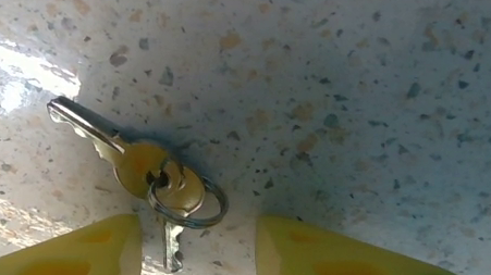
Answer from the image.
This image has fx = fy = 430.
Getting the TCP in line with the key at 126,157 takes 1 cm left and 2 cm up.
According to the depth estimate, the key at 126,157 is 9 cm from the camera.
